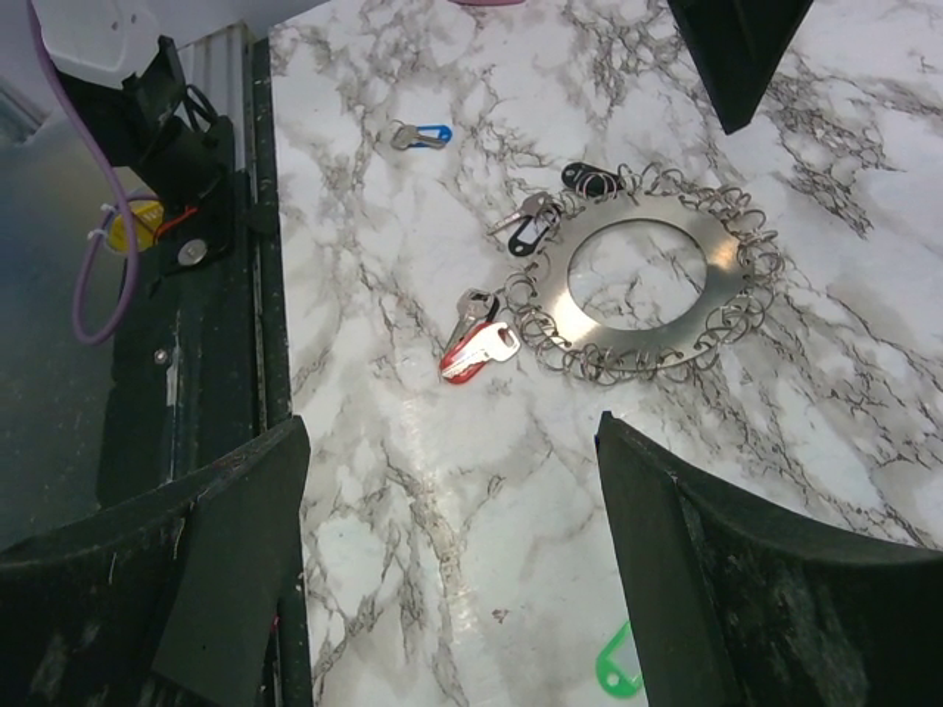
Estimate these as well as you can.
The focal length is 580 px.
Viewing this photo on a small screen that starts at the top and scrolls down, which of the green tag at pixel (616, 663) or the key at pixel (535, 202) comes into view first? -> the key
Reading the picture upward from its lower edge, which comes last, the key at pixel (535, 202) or the green tag at pixel (616, 663)? -> the key
